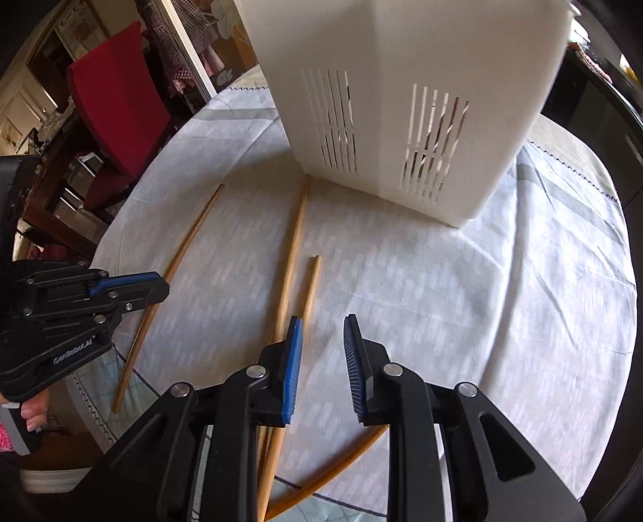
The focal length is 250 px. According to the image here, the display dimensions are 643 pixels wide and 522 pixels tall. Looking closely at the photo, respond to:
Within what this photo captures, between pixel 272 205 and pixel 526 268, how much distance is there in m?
0.194

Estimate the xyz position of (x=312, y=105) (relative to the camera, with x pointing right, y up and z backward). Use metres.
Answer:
(-0.004, 0.084, -0.111)

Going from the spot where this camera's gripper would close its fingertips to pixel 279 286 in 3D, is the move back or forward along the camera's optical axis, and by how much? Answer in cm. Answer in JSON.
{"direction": "forward", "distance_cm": 2.6}

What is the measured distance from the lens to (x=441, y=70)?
0.061m

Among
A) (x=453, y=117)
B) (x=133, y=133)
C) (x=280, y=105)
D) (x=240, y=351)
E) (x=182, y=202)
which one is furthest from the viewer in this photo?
(x=133, y=133)

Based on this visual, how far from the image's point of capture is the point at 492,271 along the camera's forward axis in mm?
134

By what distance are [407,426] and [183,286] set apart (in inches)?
6.89

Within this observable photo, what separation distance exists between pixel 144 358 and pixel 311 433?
142mm

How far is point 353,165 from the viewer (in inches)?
5.69

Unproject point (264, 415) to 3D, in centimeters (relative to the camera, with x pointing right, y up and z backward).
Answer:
(-1.7, -4.5, -6.3)

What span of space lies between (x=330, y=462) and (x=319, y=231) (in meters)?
0.148

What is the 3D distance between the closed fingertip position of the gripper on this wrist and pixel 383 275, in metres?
0.052

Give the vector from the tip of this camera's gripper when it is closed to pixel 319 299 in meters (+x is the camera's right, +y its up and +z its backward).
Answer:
(-0.001, 0.016, -0.019)

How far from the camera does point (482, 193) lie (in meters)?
0.107

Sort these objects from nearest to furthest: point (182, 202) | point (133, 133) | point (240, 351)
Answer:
point (240, 351), point (182, 202), point (133, 133)

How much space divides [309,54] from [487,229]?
0.155 meters

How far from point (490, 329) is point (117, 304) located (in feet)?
0.742

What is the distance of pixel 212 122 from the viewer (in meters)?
0.249

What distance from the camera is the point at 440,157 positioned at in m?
0.103

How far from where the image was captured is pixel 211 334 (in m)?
0.151

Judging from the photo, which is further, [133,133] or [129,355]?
[133,133]

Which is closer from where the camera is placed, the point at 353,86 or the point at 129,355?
the point at 353,86

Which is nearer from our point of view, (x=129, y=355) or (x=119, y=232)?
(x=129, y=355)

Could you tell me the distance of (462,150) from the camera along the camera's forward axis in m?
0.091

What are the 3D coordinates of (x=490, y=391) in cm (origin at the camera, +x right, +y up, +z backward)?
(10.3, -7.6, -10.8)

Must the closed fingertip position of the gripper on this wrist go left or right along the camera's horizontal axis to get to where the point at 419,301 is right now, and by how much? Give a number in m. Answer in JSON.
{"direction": "right", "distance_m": 0.058}

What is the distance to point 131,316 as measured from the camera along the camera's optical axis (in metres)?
0.168
